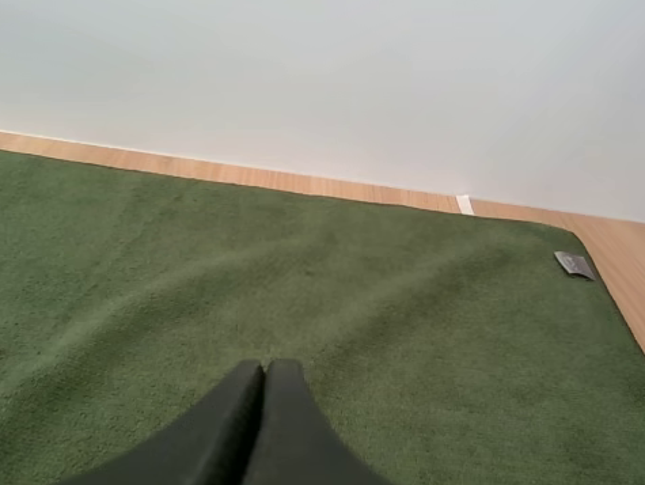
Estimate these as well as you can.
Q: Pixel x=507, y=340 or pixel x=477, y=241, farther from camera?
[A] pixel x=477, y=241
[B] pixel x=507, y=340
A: A
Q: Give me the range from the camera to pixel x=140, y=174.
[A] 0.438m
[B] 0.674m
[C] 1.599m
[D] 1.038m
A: A
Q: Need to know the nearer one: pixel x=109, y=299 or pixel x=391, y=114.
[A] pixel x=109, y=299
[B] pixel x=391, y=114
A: A
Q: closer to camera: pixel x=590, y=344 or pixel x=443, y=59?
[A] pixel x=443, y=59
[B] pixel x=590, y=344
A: B
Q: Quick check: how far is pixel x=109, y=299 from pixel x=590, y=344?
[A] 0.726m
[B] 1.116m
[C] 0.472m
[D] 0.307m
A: D
